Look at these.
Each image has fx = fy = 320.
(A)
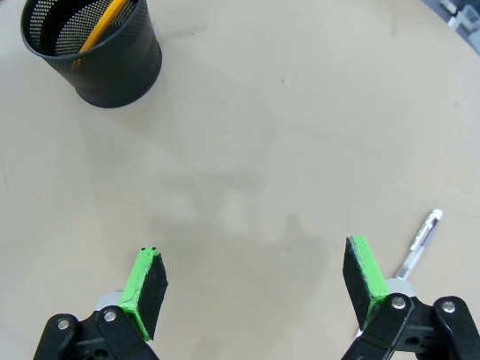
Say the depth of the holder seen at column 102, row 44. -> 152 millimetres
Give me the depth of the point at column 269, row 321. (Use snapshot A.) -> 242 millimetres
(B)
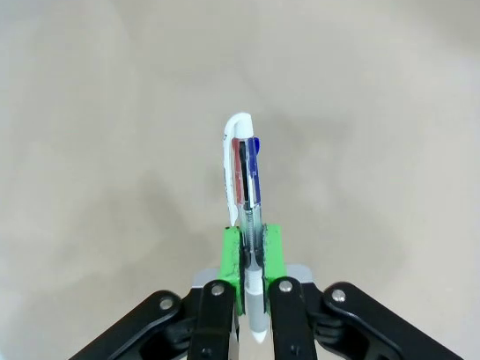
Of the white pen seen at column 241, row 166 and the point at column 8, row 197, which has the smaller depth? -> The white pen seen at column 241, row 166
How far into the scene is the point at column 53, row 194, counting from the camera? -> 204 millimetres
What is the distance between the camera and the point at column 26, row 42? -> 190 millimetres
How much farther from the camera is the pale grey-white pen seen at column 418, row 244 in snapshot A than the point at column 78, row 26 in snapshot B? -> 74 millimetres
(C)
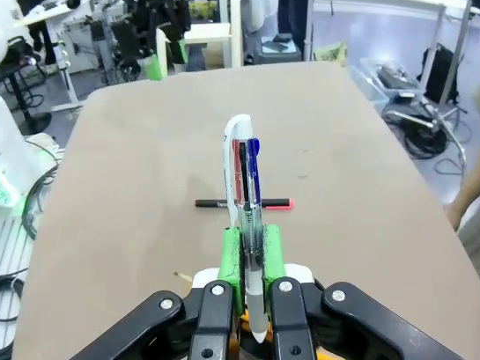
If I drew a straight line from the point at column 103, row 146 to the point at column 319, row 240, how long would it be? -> 401 millimetres
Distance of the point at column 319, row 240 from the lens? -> 379 millimetres
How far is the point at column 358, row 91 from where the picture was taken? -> 618 millimetres
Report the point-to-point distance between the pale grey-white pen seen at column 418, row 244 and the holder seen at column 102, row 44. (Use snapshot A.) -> 295 millimetres
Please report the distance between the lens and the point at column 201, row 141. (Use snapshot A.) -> 248 millimetres
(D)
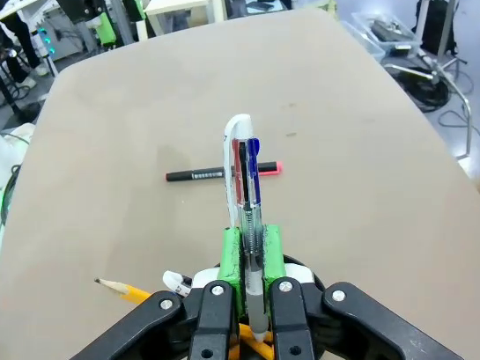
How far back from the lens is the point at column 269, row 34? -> 551 millimetres
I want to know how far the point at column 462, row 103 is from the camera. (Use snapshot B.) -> 181 millimetres
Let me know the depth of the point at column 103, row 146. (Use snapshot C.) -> 540 millimetres
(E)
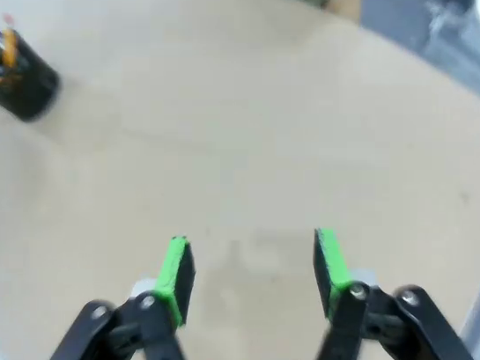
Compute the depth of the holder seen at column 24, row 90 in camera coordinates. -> 295 millimetres
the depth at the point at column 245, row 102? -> 328 millimetres
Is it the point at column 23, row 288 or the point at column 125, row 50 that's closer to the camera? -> The point at column 23, row 288
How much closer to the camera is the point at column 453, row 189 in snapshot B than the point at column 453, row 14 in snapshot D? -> 961 millimetres
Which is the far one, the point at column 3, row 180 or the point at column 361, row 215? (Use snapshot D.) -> The point at column 3, row 180
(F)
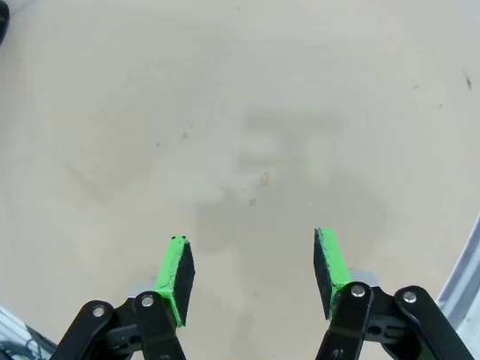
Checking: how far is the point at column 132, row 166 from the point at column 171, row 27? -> 129 millimetres
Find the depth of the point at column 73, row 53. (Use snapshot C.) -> 2528 millimetres
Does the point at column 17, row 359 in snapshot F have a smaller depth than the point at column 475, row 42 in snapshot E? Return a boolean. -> True
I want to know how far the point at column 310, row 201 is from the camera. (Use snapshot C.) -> 425 millimetres
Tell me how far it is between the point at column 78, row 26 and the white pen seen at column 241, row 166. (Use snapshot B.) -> 166 millimetres
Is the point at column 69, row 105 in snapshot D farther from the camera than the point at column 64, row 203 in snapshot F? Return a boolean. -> True
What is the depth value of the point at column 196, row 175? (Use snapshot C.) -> 472 millimetres
